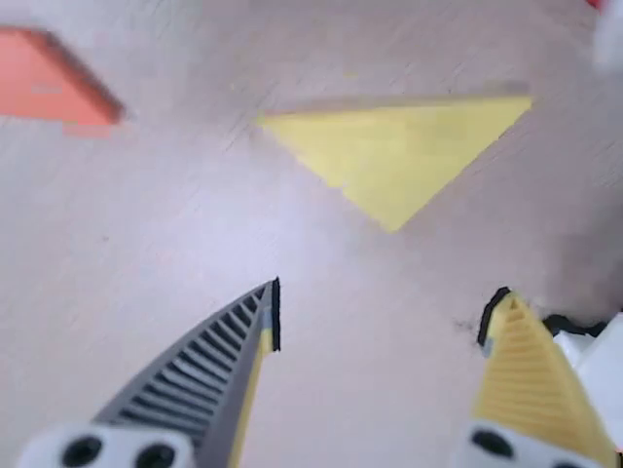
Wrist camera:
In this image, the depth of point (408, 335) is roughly two hundred five millimetres.
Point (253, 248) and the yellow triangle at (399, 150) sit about sixty-seven millimetres from each other.
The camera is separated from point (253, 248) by one hundred seventy-three millimetres.
